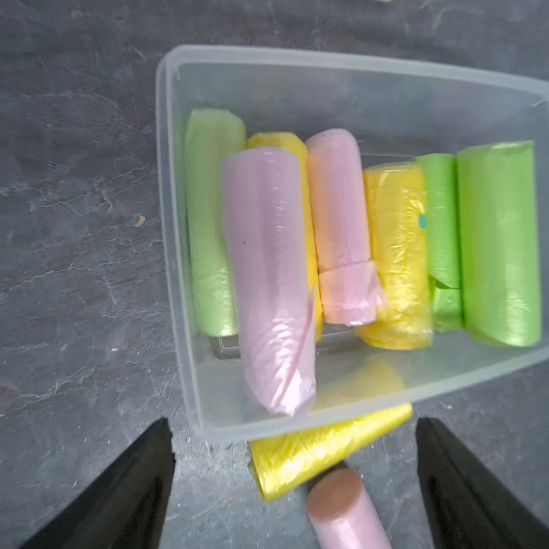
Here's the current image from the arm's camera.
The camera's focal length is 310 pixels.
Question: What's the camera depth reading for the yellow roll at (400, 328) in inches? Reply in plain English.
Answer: I'd estimate 9 inches.

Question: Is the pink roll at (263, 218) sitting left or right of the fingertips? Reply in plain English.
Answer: Hmm, left.

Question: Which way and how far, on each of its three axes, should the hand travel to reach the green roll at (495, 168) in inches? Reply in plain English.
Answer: Approximately 6 inches to the right, 2 inches up and 7 inches forward.

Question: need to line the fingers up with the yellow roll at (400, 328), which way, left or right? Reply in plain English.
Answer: Right, I think.

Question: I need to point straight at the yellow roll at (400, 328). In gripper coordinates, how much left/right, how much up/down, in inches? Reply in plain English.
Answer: In the tool frame, pointing the fingers straight at the yellow roll at (400, 328) calls for a shift of 3 inches to the right and 2 inches down.

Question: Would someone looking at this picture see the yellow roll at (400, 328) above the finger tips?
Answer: Yes.

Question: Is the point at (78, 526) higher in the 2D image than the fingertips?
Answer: No.

